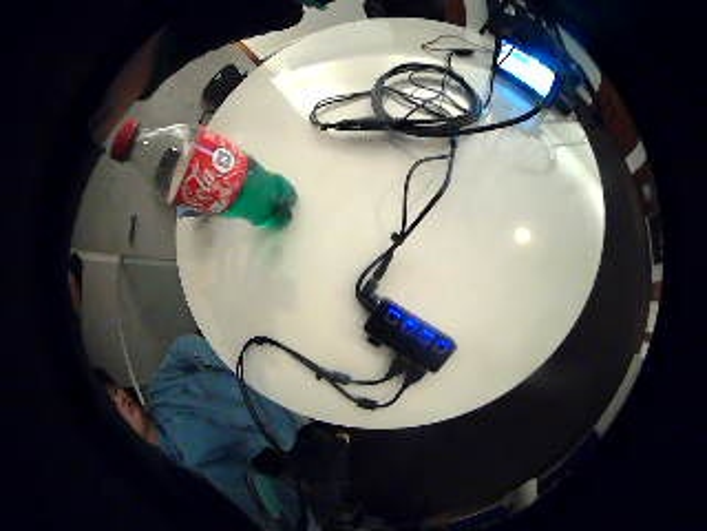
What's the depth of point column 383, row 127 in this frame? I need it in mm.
Point column 383, row 127 sits about 158mm away.
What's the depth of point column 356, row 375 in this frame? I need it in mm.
Point column 356, row 375 sits about 169mm away.
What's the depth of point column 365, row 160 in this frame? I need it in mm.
Point column 365, row 160 sits about 185mm away.
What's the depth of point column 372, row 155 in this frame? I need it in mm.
Point column 372, row 155 sits about 183mm away.
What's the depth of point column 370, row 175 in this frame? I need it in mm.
Point column 370, row 175 sits about 181mm away.
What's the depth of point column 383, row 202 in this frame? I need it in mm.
Point column 383, row 202 sits about 174mm away.
